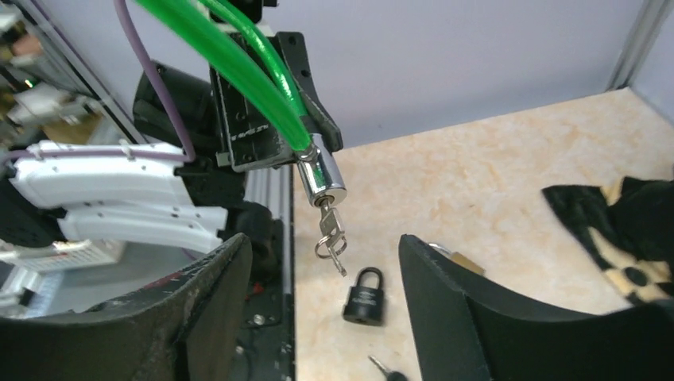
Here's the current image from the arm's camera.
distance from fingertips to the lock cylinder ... 0.048m
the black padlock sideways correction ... right: 0.043m
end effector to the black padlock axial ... 0.128m
